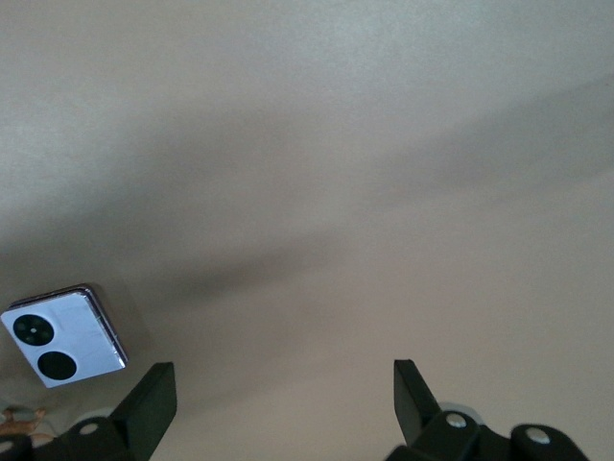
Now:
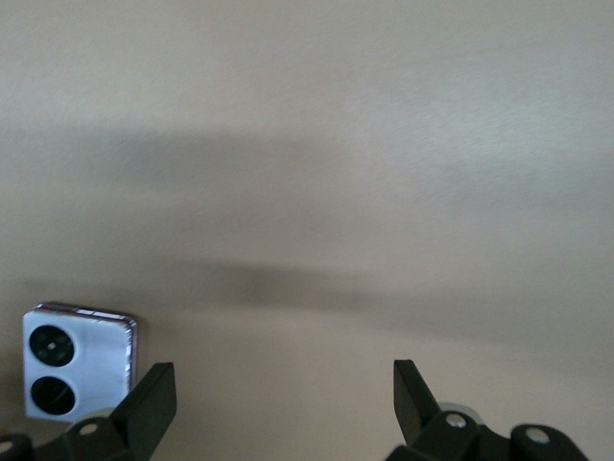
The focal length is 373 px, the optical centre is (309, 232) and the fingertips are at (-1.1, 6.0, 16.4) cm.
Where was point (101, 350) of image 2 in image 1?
[73, 318]
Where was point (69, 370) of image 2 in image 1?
[57, 342]
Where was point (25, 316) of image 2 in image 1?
[2, 316]
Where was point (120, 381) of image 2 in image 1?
[99, 334]
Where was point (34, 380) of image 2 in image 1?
[36, 360]
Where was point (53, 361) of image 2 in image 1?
[41, 341]
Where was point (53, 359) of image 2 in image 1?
[40, 339]
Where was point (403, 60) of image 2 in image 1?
out of view
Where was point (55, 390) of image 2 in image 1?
[56, 360]
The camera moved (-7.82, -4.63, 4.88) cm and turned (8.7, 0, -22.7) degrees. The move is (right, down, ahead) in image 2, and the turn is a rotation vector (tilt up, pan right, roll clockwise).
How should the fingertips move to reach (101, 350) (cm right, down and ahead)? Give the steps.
Match in image 1: (73, 318)
Lens distortion: small
With the camera's turn undone = (73, 318) rotated by (-8.7, 0, 22.7) degrees = (40, 276)
Disparity in y = 276 - 350 = -74 px
Pixels from centre = 276 - 232 = 44 px
Depth = (focal length * move down - pixels from centre * move ahead) / disparity = (373 * (-4.63) - 44 * 4.88) / (-74) = (-1726.99 - 214.72) / (-74) = -1941.71 / (-74) = 26.2 cm
Right of the camera ≈ -14.8 cm
Down from the camera ≈ 8.4 cm
Offset = (right, down, depth) - fingertips = (-14.8, 8.4, 26.2) - (-1.1, 6.0, 16.4) = (-13.7, 2.4, 9.8) cm
Between the fingers? no
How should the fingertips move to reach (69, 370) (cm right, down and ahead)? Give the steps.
Match in image 1: (57, 342)
Lens distortion: small
With the camera's turn undone = (57, 342) rotated by (-8.7, 0, 22.7) degrees = (13, 292)
Disparity in y = 292 - 370 = -78 px
Pixels from centre = 292 - 232 = 60 px
Depth = (focal length * move down - pixels from centre * move ahead) / disparity = (373 * (-4.63) - 60 * 4.88) / (-78) = (-1726.99 - 292.8) / (-78) = -2019.79 / (-78) = 25.9 cm
Right of the camera ≈ -16.9 cm
Down from the camera ≈ 9.7 cm
Offset = (right, down, depth) - fingertips = (-16.9, 9.7, 25.9) - (-1.1, 6.0, 16.4) = (-15.8, 3.7, 9.5) cm
Between the fingers? no
